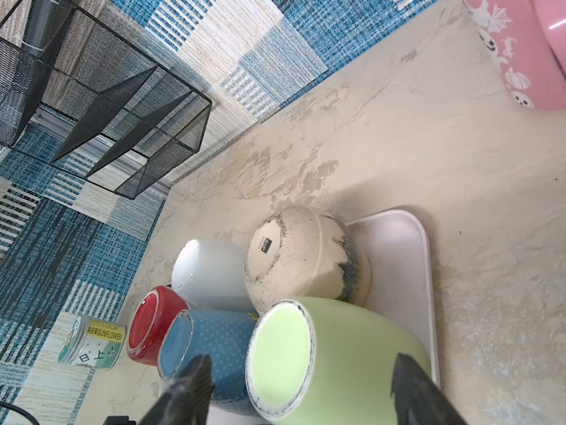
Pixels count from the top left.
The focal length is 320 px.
Turn the photo upside down with a half-turn. Is the red mug seen at x=162, y=304 then to the right or left of the light green mug seen at x=324, y=347?
(1) left
(2) right
Answer:
2
From the camera's perspective, is 'to the left of the red mug seen at x=162, y=304' a wrong description of where the light green mug seen at x=324, y=347 is?
(1) no
(2) yes
Answer:
2
If you cut the photo in half but wanted to keep the part of the tray seen at x=390, y=234, which half would you throw away, right or left?
(1) right
(2) left
Answer:
2
